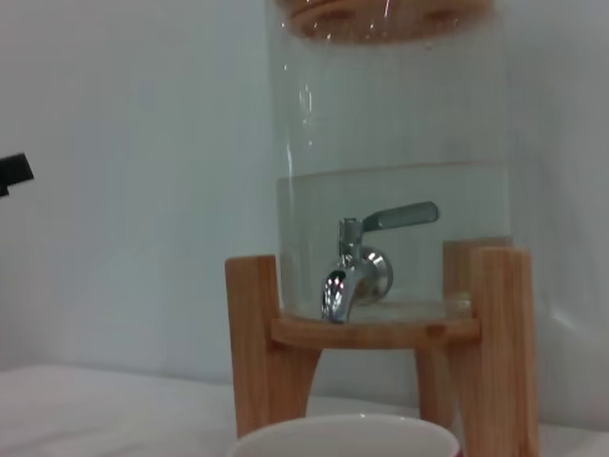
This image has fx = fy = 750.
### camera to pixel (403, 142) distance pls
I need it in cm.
Pixel (403, 142) sits about 43.8 centimeters away.

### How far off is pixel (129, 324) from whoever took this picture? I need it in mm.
It's 855 millimeters away.

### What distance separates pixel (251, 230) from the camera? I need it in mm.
Estimated at 731 millimeters.

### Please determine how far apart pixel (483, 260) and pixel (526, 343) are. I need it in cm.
~5.1 centimeters

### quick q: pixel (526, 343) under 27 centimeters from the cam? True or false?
False.

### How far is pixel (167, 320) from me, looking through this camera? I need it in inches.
It's roughly 32.1 inches from the lens.

